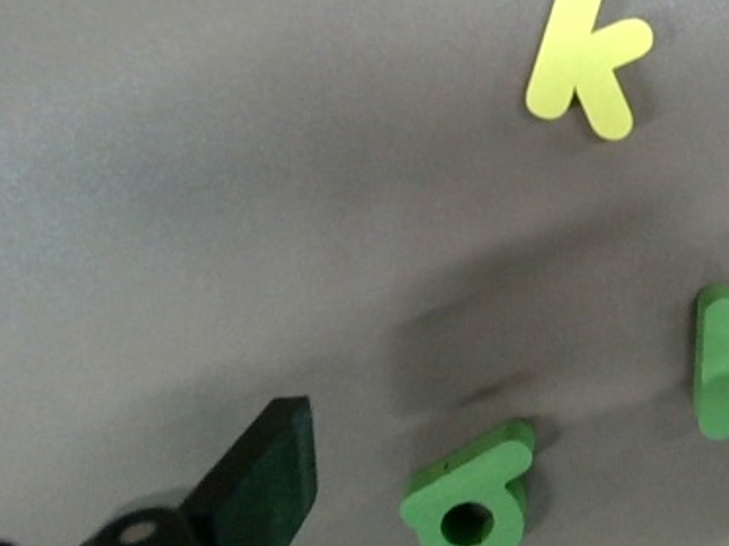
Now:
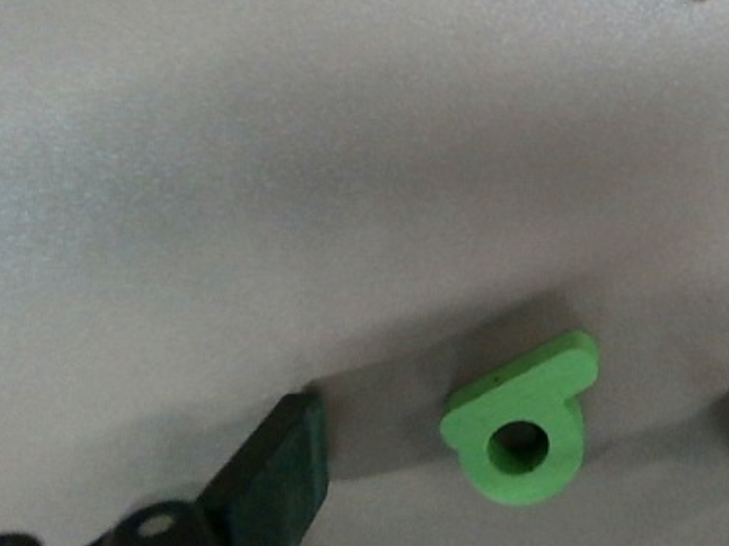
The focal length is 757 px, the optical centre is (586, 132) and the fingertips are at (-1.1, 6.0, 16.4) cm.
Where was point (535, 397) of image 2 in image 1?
[480, 481]
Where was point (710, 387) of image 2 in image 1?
[630, 475]
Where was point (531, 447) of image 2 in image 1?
[479, 523]
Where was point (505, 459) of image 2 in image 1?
[457, 533]
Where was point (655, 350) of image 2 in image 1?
[583, 437]
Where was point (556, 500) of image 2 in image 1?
out of view
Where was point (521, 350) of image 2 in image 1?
[468, 440]
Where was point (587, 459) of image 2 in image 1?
[527, 535]
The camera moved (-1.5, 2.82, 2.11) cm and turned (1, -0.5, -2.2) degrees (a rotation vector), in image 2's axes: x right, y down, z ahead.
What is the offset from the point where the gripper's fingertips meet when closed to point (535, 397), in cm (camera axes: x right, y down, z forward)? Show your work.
Match in image 1: (480, 481)
Lens distortion: small
With the camera's turn undone = (480, 481) rotated by (-1, 0.5, 2.2) degrees = (472, 492)
Parallax in y = 492 - 397 = 95 px
Pixels from centre = 492 - 132 = 360 px
Depth = (focal length · move down - pixels from centre · move ahead) / parallax = (757 · 2.82 - 360 · 2.11) / 95 = (2134.74 - 759.6) / 95 = 1375.14 / 95 = 14.5 cm
Right of the camera = (x - centre x) · depth / focal length = (535 - 586) · 14.5 / 757 = -1.0 cm
Down from the camera = (y - centre y) · depth / focal length = (397 - 132) · 14.5 / 757 = 5.1 cm
From the fingertips = (right, down, depth) - fingertips = (-1.0, 5.1, 14.5) - (-1.1, 6.0, 16.4) = (0.1, -0.9, -1.9) cm
Would the fingertips close on that exact spot? maybe
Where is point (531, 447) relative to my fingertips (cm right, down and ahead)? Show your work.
Match in image 1: (479, 523)
Lens distortion: small
With the camera's turn undone = (479, 523) rotated by (-1, 0.5, 2.2) degrees = (469, 535)
Parallax in y = 535 - 447 = 88 px
Pixels from centre = 535 - 132 = 403 px
Depth = (focal length · move down - pixels from centre · move ahead) / parallax = (757 · 2.82 - 403 · 2.11) / 88 = (2134.74 - 850.33) / 88 = 1284.41 / 88 = 14.6 cm
Right of the camera = (x - centre x) · depth / focal length = (531 - 586) · 14.6 / 757 = -1.1 cm
Down from the camera = (y - centre y) · depth / focal length = (447 - 132) · 14.6 / 757 = 6.1 cm
From the fingertips = (right, down, depth) - fingertips = (-1.1, 6.1, 14.6) - (-1.1, 6.0, 16.4) = (0.0, 0.1, -1.8) cm
Would the fingertips close on that exact spot? yes
